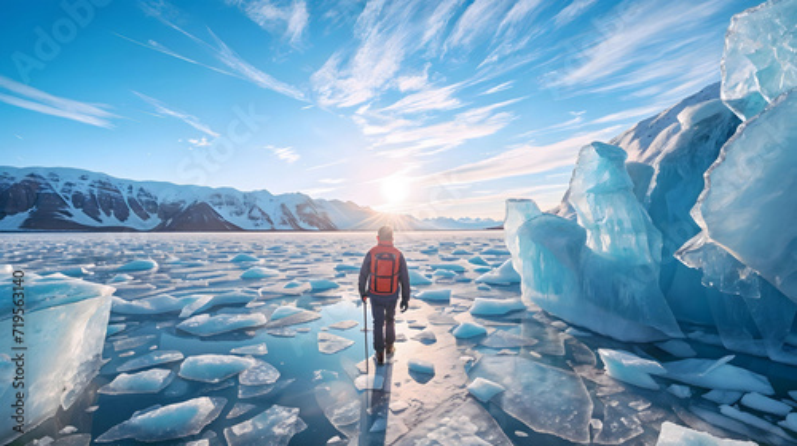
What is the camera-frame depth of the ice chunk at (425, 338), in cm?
473.0
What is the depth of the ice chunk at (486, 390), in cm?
306.1
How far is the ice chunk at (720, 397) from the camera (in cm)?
288.7
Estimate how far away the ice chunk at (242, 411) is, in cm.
278.3
